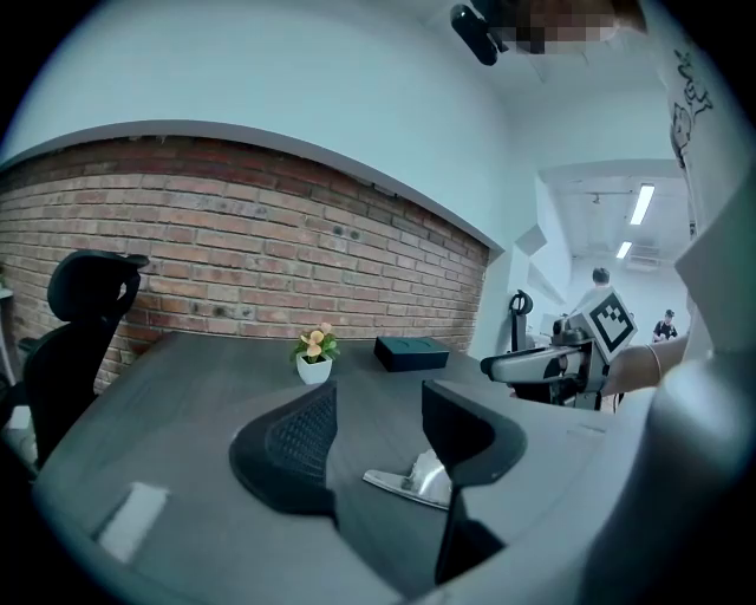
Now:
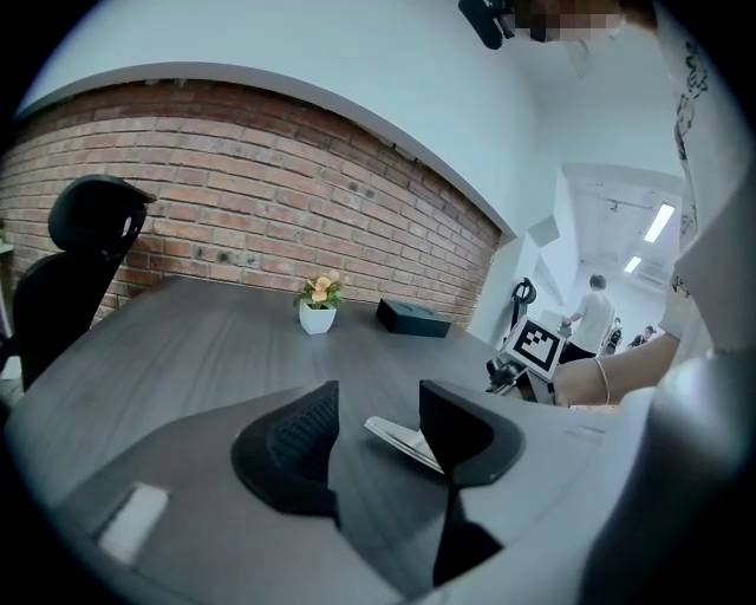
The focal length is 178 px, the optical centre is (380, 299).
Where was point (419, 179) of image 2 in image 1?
[401, 212]
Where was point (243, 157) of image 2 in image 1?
[229, 213]
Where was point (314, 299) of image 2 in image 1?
[310, 353]
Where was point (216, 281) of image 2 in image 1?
[215, 335]
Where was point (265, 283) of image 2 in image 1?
[261, 332]
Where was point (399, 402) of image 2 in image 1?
[398, 445]
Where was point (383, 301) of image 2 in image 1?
[379, 340]
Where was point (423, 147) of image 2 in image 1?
[401, 184]
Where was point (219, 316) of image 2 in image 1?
[221, 375]
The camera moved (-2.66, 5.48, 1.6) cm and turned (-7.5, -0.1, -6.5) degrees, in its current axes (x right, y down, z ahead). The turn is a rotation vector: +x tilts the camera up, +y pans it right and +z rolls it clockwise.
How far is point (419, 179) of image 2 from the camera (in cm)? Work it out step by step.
Same point in image 1: (401, 212)
Lens distortion: too large to triangulate
Depth ~ 71.0 cm
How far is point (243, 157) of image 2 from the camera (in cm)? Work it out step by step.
Same point in image 1: (229, 213)
Lens distortion: too large to triangulate
Depth ~ 39.4 cm
